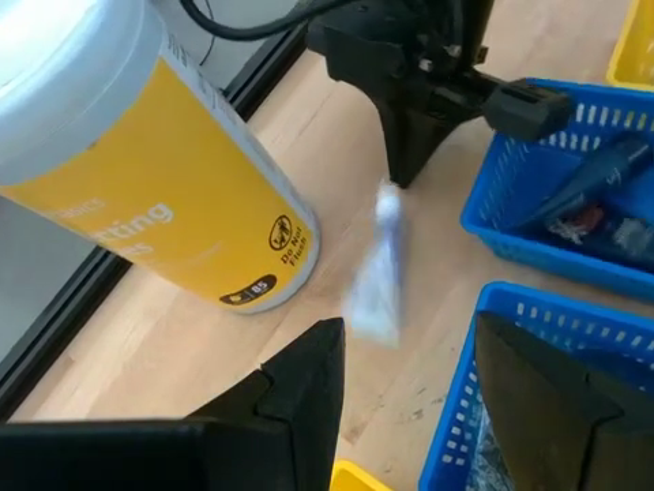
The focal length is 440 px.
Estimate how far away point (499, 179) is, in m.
0.283
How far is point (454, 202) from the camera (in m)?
0.321
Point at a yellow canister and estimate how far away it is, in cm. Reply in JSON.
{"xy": [79, 117], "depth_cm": 15.9}
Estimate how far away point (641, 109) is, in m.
0.250
